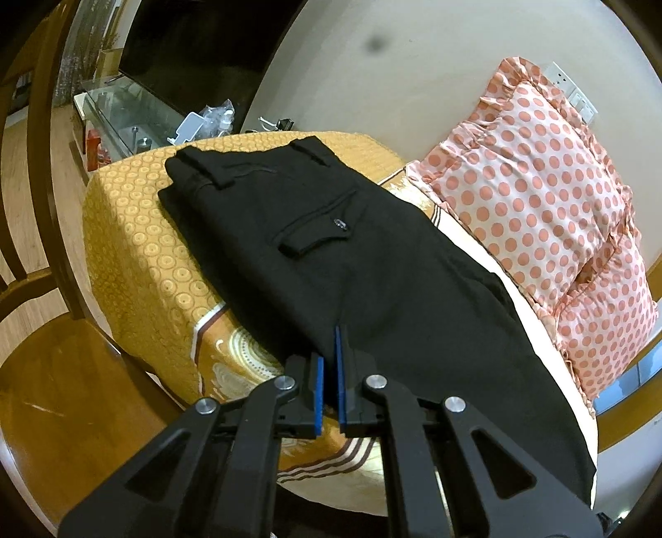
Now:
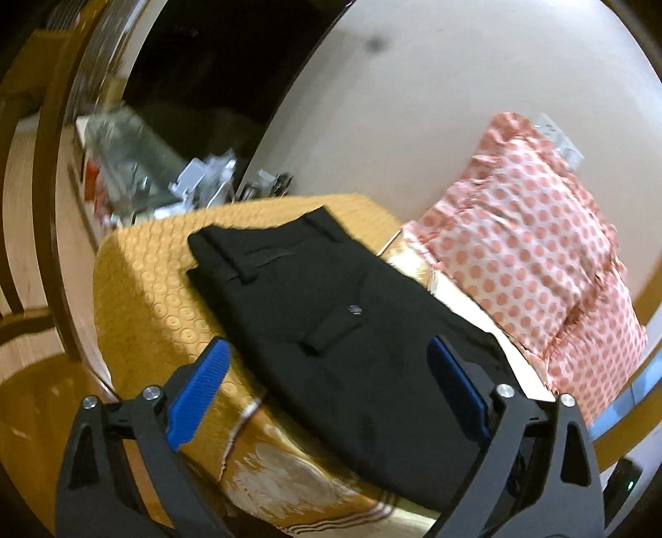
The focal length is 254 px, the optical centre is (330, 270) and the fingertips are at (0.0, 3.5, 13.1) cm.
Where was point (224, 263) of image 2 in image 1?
[199, 175]
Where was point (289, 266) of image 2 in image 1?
[271, 180]
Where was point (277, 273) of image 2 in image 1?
[257, 184]
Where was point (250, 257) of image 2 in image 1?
[228, 169]
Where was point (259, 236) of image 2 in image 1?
[241, 156]
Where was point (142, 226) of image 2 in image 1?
[124, 161]
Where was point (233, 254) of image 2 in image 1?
[209, 166]
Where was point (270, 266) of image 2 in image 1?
[249, 177]
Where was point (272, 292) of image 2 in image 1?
[248, 199]
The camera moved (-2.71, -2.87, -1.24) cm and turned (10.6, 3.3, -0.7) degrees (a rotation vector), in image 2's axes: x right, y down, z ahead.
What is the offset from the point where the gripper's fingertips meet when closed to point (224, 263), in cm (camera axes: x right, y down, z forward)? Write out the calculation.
Same point in image 1: (199, 175)
Lens distortion: too large to triangulate
Estimated depth ≈ 14.0 cm
Right of the camera ≈ -6.2 cm
Down from the camera ≈ -0.4 cm
Offset = (right, down, depth) - fingertips = (-6.2, -0.4, 14.0) - (0.0, 3.5, 13.1) = (-6.2, -3.9, 0.9) cm
If I closed now, would that point be between the fingertips? no
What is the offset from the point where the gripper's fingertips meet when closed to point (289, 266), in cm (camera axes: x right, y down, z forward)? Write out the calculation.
Same point in image 1: (271, 180)
Lens distortion: too large to triangulate
Estimated depth ≈ 17.5 cm
Right of the camera = (x - centre x) · depth / focal length = (289 - 330) · 17.5 / 254 = -2.8 cm
Down from the camera = (y - centre y) · depth / focal length = (266 - 270) · 17.5 / 254 = -0.3 cm
Offset = (right, down, depth) - fingertips = (-2.8, -0.3, 17.5) - (0.0, 3.5, 13.1) = (-2.8, -3.8, 4.4) cm
If I closed now, would that point be between the fingertips? no
